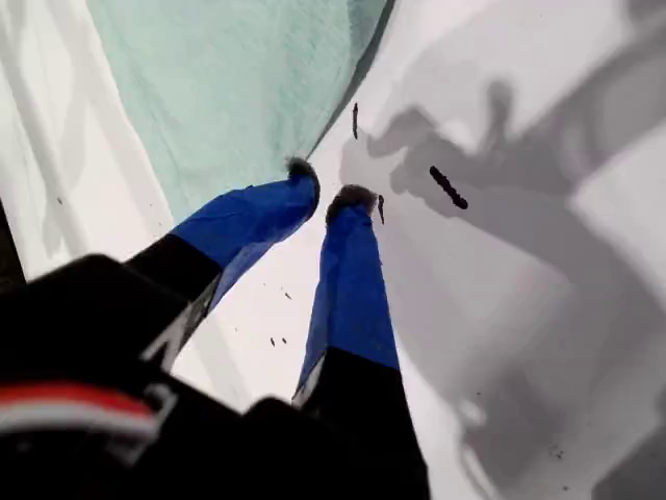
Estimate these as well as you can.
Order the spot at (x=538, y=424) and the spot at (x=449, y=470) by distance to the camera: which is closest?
spot at (x=538, y=424)
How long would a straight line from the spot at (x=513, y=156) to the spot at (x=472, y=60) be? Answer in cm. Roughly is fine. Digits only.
3
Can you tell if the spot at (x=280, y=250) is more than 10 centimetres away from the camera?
yep
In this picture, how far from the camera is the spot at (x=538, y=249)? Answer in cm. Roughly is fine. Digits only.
13
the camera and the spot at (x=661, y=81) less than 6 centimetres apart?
nope
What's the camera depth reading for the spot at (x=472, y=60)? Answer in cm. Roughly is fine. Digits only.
14
